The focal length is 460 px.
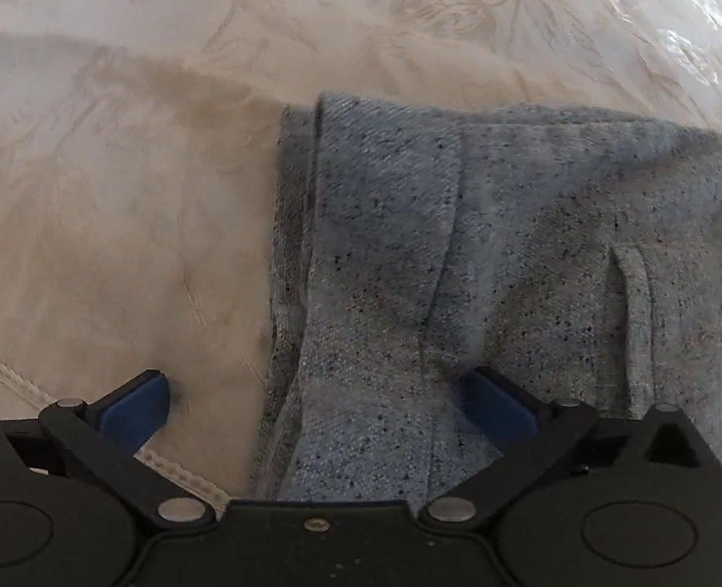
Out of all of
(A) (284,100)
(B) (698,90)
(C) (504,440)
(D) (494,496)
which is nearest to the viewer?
(D) (494,496)

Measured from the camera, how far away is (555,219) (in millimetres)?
143

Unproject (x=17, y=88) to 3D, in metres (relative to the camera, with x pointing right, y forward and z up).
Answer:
(-0.154, 0.148, 0.092)

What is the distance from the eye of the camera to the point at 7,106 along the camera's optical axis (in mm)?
145

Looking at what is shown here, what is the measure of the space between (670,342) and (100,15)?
11.03 inches

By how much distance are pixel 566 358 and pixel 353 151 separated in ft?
0.298

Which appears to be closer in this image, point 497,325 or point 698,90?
point 497,325

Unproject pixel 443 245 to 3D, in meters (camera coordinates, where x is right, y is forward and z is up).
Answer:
(0.024, 0.130, 0.014)

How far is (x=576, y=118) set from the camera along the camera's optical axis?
0.478 feet

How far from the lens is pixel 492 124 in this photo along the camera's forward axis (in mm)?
138

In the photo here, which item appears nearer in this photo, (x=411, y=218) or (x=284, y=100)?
(x=411, y=218)

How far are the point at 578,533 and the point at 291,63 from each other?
0.173 metres

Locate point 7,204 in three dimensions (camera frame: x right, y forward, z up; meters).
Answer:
(-0.133, 0.132, 0.033)

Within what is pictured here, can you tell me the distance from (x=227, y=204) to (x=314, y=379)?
0.203 ft

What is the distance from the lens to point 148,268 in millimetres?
131

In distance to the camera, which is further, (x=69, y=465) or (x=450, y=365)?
(x=450, y=365)

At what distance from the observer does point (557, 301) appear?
0.135 meters

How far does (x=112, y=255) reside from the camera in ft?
0.430

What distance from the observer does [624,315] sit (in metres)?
0.134

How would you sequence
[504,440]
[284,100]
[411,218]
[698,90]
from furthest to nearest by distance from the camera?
[698,90] > [284,100] > [411,218] > [504,440]

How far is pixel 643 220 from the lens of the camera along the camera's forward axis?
0.143 metres

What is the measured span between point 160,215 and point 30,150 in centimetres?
7.3

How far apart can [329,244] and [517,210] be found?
61mm
